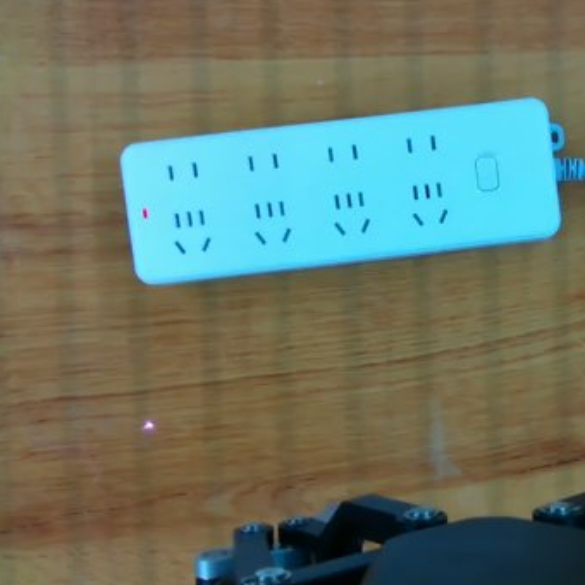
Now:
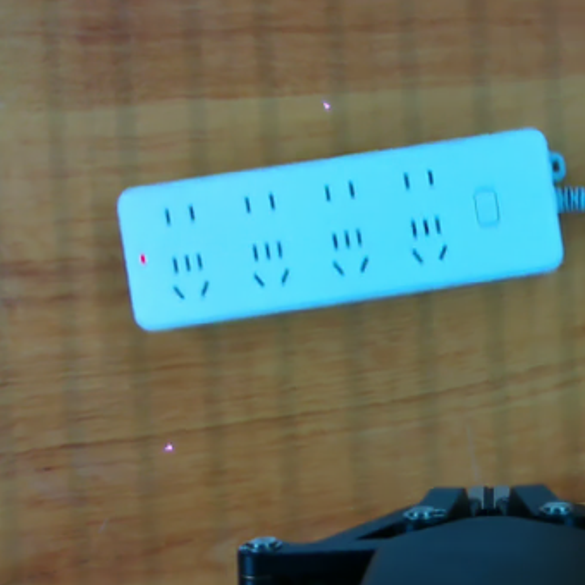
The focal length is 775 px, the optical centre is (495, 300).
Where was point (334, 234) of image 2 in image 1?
[336, 195]
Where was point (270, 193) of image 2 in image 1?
[274, 153]
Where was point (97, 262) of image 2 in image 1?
[96, 217]
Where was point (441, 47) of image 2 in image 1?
[445, 15]
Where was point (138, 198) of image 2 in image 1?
[141, 154]
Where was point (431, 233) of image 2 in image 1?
[432, 197]
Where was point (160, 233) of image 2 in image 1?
[163, 188]
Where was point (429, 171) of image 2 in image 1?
[432, 136]
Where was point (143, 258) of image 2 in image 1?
[145, 213]
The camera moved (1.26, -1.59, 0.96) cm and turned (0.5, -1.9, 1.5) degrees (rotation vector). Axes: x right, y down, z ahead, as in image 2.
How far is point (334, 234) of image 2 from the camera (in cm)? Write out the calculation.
In image 1: (336, 195)
Lens distortion: small
Without the rotation = (336, 195) rotated by (-0.5, 1.9, -1.5) degrees = (360, 206)
Parallax in y = 206 − 234 = -28 px
Pixels from centre = 206 − 300 = -94 px
Depth = (focal length × move down − pixels from centre × move ahead) ÷ parallax = (775 × (-1.59) − (-94) × 0.96) ÷ (-28) = (-1232.25 − (-90.24)) ÷ (-28) = -1142.01 ÷ (-28) = 40.8 cm
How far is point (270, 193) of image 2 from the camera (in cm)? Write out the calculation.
In image 1: (274, 153)
Lens distortion: small
Without the rotation = (274, 153) rotated by (-0.5, 1.9, -1.5) degrees = (298, 167)
Parallax in x = 298 − 270 = 28 px
Pixels from centre = 298 − 495 = -197 px
Depth = (focal length × move right − pixels from centre × move ahead) ÷ parallax = (775 × 1.26 − (-197) × 0.96) ÷ 28 = (976.5 − (-189.12)) ÷ 28 = 1165.62 ÷ 28 = 41.6 cm
